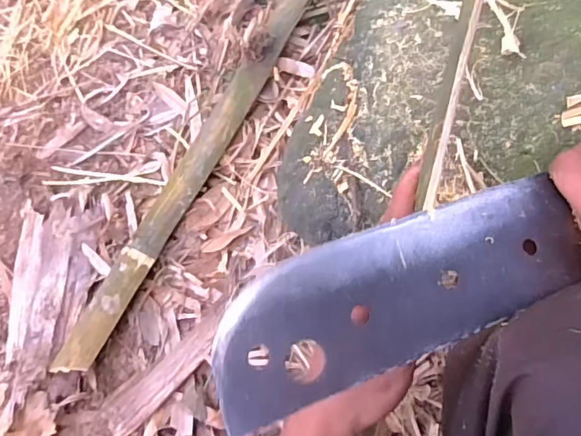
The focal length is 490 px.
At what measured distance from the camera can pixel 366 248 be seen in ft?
0.827

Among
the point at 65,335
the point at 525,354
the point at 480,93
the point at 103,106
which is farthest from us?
the point at 103,106

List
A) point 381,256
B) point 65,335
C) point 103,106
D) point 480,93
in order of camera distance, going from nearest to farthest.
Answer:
1. point 381,256
2. point 480,93
3. point 65,335
4. point 103,106

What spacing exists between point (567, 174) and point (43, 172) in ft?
3.675

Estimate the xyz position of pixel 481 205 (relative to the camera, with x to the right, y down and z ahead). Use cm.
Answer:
(10.8, -0.7, 26.4)

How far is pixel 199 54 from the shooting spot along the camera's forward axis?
1.107m

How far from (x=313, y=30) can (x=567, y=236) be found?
2.840ft

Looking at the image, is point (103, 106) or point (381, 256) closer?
point (381, 256)

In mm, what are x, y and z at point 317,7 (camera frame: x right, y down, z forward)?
(60, -465, 1039)

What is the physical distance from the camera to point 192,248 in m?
0.923

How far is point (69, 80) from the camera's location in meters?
1.249

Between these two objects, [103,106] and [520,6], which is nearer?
[520,6]

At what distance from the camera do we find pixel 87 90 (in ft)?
4.037

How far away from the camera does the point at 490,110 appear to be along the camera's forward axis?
0.538 metres

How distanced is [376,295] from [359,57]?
0.450 m

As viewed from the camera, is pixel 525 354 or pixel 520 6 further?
pixel 520 6

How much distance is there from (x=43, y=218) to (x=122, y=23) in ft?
1.786

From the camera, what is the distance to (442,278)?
25.6 centimetres

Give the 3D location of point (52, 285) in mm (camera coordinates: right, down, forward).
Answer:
(-426, 119, 952)

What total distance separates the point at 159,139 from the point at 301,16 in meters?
0.407

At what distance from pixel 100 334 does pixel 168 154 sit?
0.367m

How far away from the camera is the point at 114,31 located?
125.8cm

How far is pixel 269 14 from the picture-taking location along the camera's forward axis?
1.017 m
